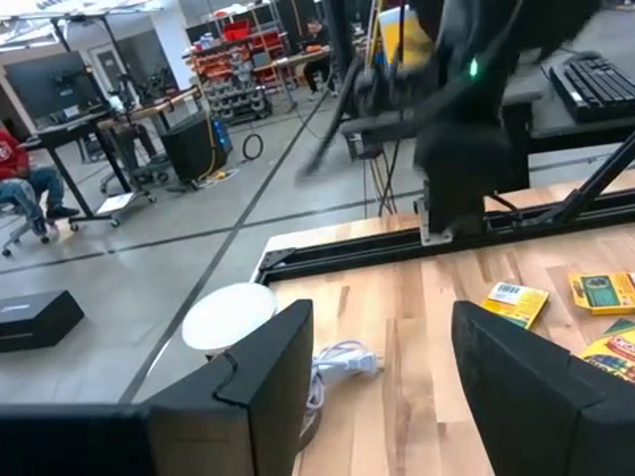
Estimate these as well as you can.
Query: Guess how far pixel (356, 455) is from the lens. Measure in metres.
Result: About 0.429 m.
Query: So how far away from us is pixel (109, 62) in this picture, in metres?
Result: Somewhere near 5.059 m.
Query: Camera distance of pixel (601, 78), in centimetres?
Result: It's 95.6 cm away.
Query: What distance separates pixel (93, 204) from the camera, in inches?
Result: About 173.5 in from the camera.
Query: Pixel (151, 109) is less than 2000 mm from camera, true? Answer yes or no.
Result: No
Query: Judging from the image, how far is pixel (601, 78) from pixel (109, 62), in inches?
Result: ~211.3 in
